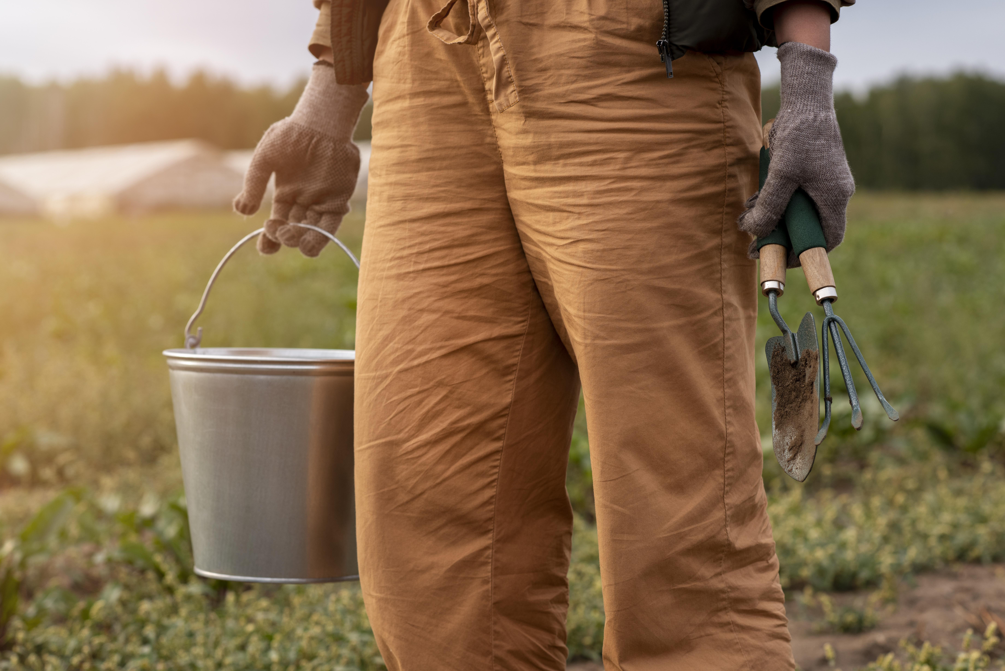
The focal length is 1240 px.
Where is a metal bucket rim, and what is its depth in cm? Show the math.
Pixel: (263, 355)
Edges: (163, 353), (354, 355)
Size in pixels = √((354 − 163)² + (355 − 353)²) = 191 px
Physical size ≈ 20.4 cm
Distance from the camera = focal length × physical size ÷ size in pixels = 1240 × 20.4 ÷ 191 = 132.4 cm
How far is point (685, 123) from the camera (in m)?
0.96
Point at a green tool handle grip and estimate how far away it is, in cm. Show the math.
Pixel: (794, 219)
Edges: (762, 147), (806, 250)
Size in pixels = √((806 − 762)² + (250 − 147)²) = 112 px
Physical size ≈ 8.5 cm
Distance from the camera = focal length × physical size ÷ size in pixels = 1240 × 8.5 ÷ 112 = 94.1 cm
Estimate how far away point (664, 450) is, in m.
0.97
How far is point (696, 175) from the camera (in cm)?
96.3
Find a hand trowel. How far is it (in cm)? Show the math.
Pixel: (802, 342)
Edges: (769, 122), (808, 475)
Size in pixels = √((808 − 769)² + (475 − 122)²) = 355 px
Physical size ≈ 27.1 cm
Distance from the camera = focal length × physical size ÷ size in pixels = 1240 × 27.1 ÷ 355 = 94.7 cm
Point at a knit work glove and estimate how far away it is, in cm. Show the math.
Pixel: (804, 149)
Edges: (794, 266), (812, 46)
Size in pixels = √((812 − 794)² + (266 − 46)²) = 221 px
Physical size ≈ 16.5 cm
Distance from the camera = focal length × physical size ÷ size in pixels = 1240 × 16.5 ÷ 221 = 92.6 cm
